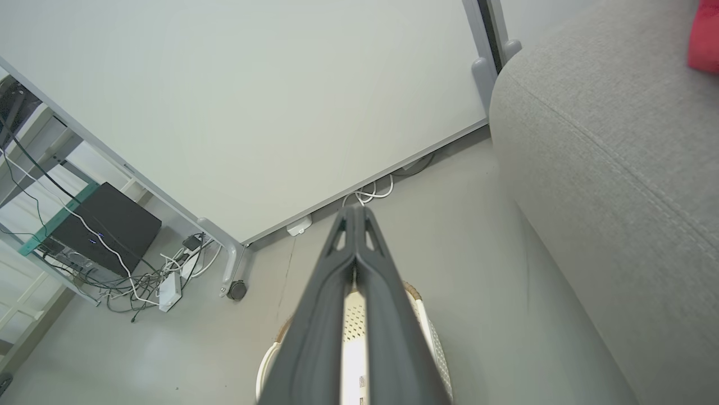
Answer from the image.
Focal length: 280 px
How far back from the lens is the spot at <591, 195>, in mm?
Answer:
229 mm.
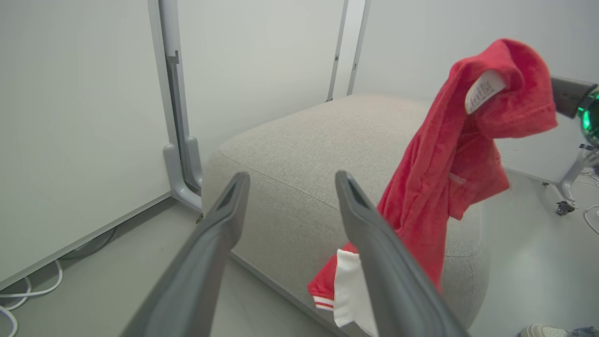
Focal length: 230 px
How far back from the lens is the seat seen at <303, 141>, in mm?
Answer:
501 mm.
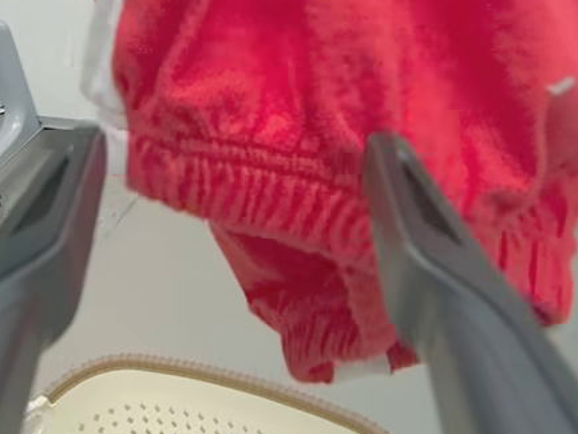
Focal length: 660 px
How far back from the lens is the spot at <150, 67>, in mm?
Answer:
95 mm.
